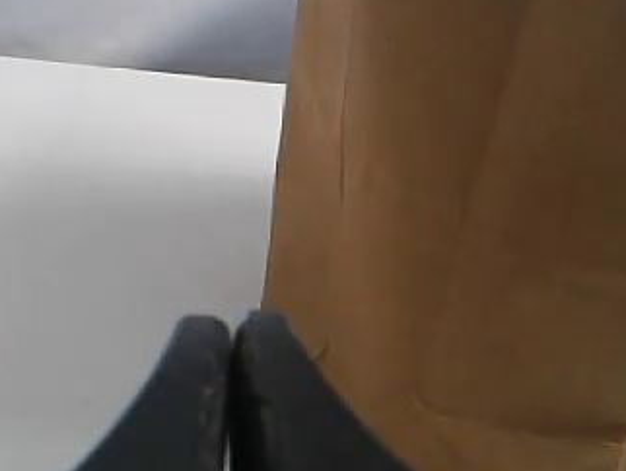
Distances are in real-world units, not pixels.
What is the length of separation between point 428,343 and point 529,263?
0.043 meters

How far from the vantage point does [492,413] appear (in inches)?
12.88

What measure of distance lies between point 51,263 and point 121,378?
0.093 metres

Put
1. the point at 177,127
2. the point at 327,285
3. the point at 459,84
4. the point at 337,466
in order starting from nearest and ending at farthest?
the point at 337,466 → the point at 459,84 → the point at 327,285 → the point at 177,127

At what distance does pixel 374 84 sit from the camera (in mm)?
294

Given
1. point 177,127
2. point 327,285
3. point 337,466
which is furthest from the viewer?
point 177,127

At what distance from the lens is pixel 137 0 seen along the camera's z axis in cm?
81.6

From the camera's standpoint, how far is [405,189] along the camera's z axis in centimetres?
30.2

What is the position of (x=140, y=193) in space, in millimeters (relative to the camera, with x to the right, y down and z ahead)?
(-98, -24, 541)

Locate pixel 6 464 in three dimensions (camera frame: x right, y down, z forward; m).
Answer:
(-0.116, 0.086, 0.362)

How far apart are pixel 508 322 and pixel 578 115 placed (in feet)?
0.234

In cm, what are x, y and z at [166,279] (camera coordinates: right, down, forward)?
(-7.3, 2.2, 47.3)

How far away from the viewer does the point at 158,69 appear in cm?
83.0

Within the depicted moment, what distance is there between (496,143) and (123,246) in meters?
0.261

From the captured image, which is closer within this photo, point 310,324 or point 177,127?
point 310,324

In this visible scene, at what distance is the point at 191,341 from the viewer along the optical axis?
0.106 meters

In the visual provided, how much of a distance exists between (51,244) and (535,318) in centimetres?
27.3

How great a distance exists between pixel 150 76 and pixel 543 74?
45.5 centimetres

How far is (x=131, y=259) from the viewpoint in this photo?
0.484 metres

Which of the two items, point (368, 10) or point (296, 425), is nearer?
point (296, 425)

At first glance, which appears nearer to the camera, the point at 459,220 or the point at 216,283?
the point at 459,220

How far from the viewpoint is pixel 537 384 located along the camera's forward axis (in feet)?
1.047

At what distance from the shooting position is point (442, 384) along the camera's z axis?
12.75 inches
